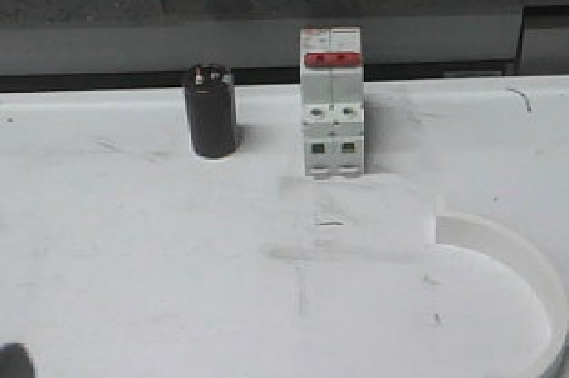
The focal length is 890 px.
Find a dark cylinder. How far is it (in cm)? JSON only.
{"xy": [208, 84], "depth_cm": 51.1}
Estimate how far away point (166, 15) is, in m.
0.555
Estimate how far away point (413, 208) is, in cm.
50.3
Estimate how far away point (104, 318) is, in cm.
45.0
